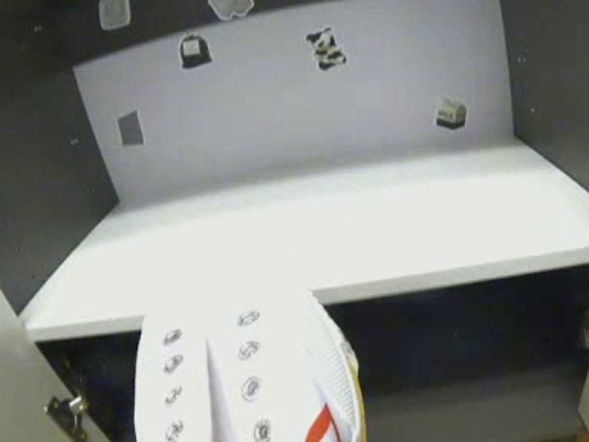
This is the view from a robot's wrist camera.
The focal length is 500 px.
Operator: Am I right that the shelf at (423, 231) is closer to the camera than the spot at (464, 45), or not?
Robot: yep
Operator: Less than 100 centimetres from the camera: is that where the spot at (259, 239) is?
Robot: yep
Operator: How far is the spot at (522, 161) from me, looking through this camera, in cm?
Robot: 55.3 centimetres
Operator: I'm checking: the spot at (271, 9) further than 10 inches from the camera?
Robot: yep
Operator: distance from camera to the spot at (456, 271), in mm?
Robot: 374 millimetres
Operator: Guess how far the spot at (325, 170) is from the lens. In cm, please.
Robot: 63.8 centimetres
